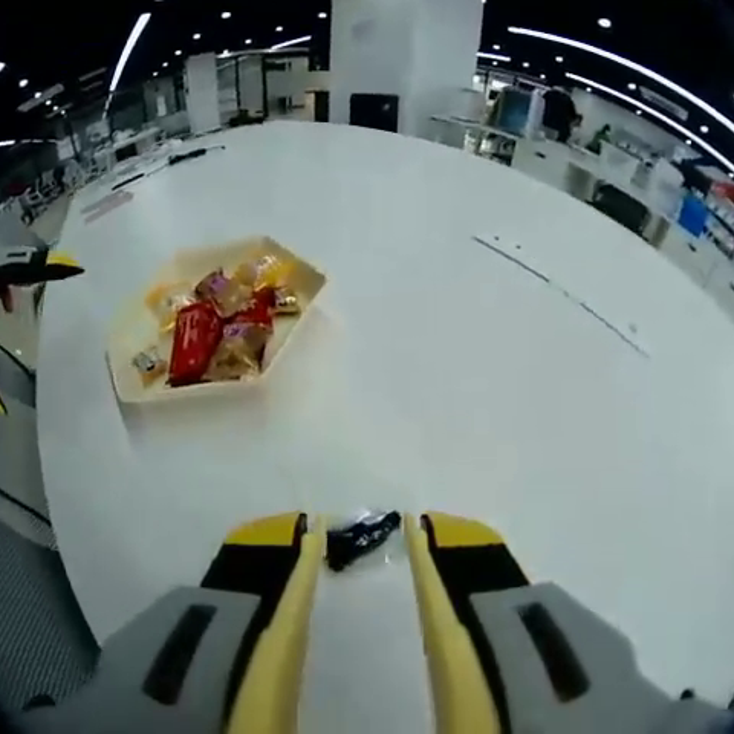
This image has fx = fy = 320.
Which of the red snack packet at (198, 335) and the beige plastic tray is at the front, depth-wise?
the red snack packet
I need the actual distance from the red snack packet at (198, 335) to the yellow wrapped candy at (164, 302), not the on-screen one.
0.095 m
